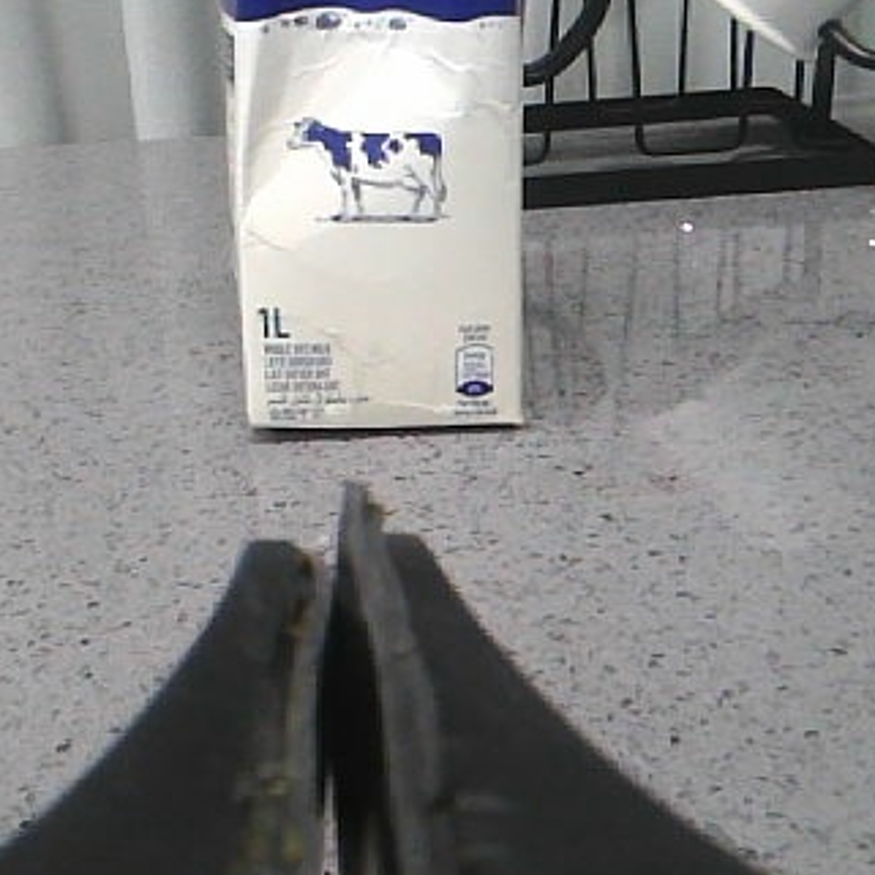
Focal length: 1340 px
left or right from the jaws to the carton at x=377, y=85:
right
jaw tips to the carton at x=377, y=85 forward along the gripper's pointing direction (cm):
23.0
